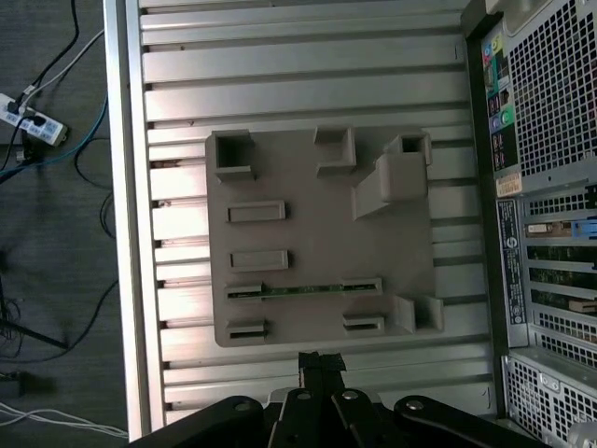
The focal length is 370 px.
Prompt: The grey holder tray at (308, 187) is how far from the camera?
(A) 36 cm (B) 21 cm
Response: A

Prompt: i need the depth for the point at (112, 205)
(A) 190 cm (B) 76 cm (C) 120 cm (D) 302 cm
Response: C

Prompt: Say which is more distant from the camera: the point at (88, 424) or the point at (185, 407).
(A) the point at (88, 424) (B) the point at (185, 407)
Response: A

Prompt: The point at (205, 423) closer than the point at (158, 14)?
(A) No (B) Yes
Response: B

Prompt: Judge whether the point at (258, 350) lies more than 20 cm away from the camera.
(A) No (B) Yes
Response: B

